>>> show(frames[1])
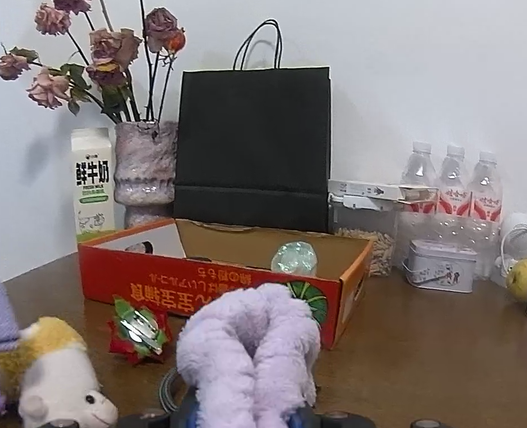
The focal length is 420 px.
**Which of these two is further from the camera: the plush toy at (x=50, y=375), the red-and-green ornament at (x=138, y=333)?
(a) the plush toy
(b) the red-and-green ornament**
(b) the red-and-green ornament

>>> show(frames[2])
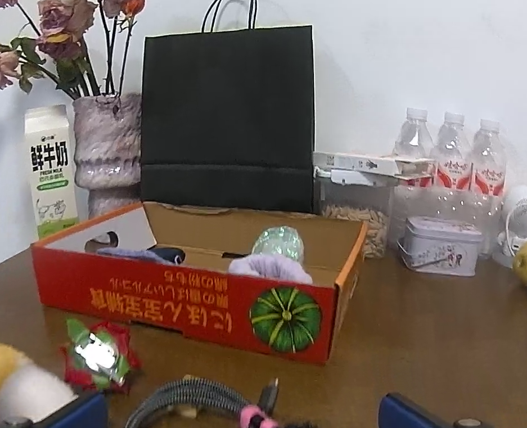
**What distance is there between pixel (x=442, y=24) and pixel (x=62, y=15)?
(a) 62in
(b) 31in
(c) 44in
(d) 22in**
(d) 22in

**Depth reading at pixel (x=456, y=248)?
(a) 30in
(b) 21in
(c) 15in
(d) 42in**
(b) 21in

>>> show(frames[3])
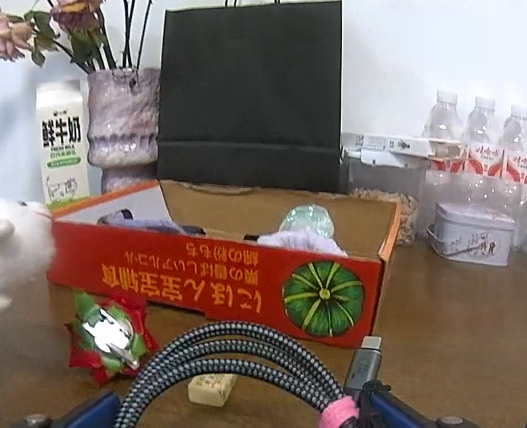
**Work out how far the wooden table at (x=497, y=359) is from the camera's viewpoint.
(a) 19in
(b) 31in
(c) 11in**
(c) 11in

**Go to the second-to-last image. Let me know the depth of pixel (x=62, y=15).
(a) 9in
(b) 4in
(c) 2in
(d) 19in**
(d) 19in

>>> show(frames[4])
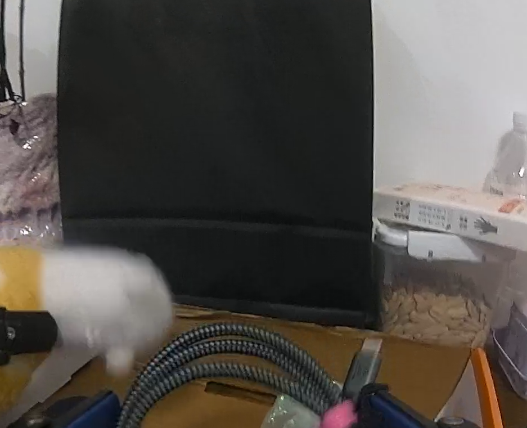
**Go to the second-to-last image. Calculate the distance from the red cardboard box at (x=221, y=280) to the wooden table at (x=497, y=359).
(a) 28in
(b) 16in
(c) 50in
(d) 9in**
(d) 9in

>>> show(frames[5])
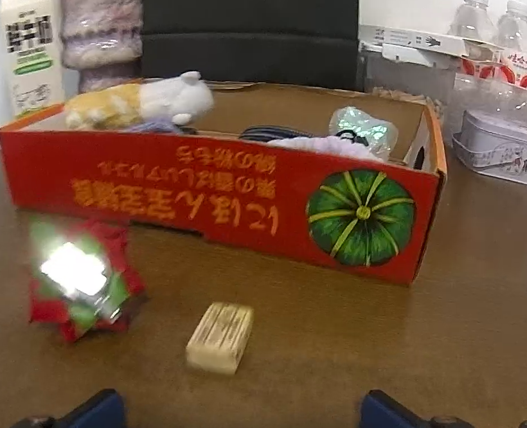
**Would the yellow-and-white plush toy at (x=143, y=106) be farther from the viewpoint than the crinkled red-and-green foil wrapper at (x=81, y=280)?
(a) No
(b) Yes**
(b) Yes

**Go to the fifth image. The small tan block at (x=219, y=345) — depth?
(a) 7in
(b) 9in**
(a) 7in

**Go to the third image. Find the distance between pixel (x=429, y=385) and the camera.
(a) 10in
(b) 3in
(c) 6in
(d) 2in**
(a) 10in

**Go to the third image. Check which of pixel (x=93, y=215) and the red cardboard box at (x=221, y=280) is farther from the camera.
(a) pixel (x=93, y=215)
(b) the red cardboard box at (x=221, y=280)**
(a) pixel (x=93, y=215)

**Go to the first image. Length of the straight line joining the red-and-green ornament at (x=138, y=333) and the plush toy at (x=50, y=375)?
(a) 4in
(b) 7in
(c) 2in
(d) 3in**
(a) 4in

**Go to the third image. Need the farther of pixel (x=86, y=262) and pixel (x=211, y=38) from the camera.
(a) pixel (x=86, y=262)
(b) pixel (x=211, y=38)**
(b) pixel (x=211, y=38)

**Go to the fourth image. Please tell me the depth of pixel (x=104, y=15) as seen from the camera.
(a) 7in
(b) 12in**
(b) 12in

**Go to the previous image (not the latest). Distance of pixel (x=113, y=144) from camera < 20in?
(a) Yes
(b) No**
(a) Yes

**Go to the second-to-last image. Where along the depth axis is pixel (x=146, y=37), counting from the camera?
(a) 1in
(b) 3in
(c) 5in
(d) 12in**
(d) 12in

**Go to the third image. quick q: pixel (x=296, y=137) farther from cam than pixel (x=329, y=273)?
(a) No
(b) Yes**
(b) Yes

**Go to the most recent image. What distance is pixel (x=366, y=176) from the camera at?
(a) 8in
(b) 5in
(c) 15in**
(a) 8in

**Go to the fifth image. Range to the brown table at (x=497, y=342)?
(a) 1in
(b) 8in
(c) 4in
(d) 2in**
(b) 8in

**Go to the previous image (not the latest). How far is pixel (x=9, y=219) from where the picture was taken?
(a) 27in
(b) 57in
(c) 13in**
(c) 13in

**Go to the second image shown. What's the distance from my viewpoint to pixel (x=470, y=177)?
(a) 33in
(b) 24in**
(b) 24in

